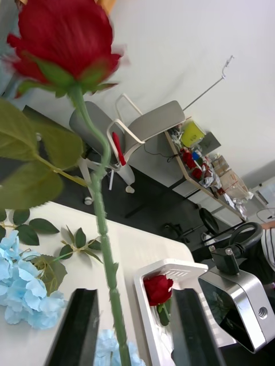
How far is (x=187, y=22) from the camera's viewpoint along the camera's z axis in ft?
5.53

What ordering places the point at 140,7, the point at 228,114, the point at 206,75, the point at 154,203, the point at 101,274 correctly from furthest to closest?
1. the point at 154,203
2. the point at 228,114
3. the point at 206,75
4. the point at 140,7
5. the point at 101,274

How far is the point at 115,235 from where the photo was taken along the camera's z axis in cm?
67.6

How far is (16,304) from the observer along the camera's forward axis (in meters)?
0.34

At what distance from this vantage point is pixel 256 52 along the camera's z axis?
6.459ft

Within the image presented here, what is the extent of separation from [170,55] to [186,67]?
0.19 meters

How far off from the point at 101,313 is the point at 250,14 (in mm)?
2233

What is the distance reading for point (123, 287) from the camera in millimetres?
580

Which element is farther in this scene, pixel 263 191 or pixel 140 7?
pixel 263 191

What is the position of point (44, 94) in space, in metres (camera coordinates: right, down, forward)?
(-0.762, -0.742, 1.853)

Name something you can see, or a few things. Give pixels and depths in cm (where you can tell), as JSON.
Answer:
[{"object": "red flower", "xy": [60, 34]}, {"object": "chair", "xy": [138, 122], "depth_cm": 177.3}]

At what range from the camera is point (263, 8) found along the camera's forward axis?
1.71 metres

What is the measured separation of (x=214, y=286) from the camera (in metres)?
0.15

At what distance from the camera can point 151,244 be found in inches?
31.49

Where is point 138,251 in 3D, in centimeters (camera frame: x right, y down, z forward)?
(0.7, 22.0, 71.5)

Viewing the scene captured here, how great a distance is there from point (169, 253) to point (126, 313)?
357 millimetres

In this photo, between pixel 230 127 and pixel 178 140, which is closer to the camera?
pixel 178 140

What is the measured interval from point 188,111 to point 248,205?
2367 mm
